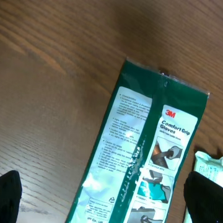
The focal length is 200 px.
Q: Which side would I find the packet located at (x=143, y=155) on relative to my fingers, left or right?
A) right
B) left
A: A)
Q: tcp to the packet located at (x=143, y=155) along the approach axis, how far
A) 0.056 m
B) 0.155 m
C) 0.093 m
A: B)
